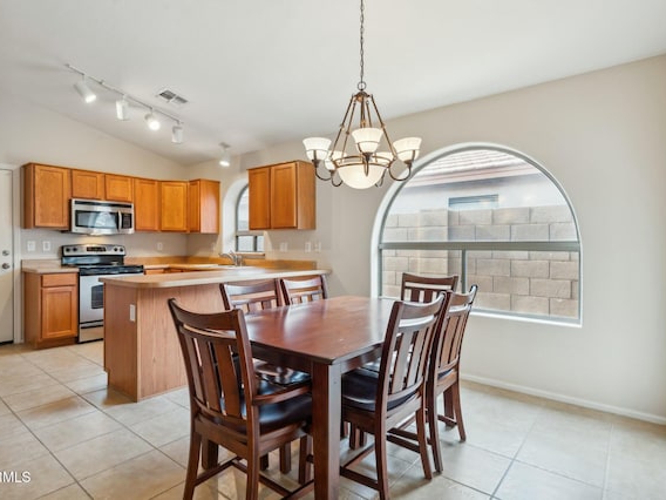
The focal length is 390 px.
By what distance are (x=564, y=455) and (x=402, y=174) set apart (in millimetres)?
2571

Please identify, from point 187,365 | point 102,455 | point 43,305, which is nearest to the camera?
point 187,365

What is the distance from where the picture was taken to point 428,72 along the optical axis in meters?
3.03

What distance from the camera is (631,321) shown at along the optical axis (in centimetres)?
271

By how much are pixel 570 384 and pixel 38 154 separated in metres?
6.04

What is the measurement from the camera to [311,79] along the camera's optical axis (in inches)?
133

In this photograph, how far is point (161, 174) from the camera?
19.2 feet

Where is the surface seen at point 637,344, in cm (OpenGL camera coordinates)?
(205, -64, -269)

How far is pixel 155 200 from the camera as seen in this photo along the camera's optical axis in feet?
18.2

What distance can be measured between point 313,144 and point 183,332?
1.25 meters

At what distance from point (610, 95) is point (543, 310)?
1641mm

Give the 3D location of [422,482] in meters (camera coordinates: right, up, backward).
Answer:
(0.44, -1.15, -1.93)

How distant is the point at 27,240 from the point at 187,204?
1.96 meters

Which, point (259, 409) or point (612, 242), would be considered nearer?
point (259, 409)

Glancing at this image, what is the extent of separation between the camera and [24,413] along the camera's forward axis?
8.54 feet

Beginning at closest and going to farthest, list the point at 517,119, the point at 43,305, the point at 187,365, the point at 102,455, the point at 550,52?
the point at 187,365 → the point at 102,455 → the point at 550,52 → the point at 517,119 → the point at 43,305

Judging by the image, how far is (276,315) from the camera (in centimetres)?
224

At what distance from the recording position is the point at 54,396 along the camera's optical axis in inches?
115

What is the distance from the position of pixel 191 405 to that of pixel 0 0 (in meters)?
3.44

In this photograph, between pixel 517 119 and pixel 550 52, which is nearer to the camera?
pixel 550 52

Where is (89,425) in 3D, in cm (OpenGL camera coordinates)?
(-158, -113, -246)

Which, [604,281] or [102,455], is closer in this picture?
[102,455]

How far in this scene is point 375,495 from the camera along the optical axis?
1.82 metres
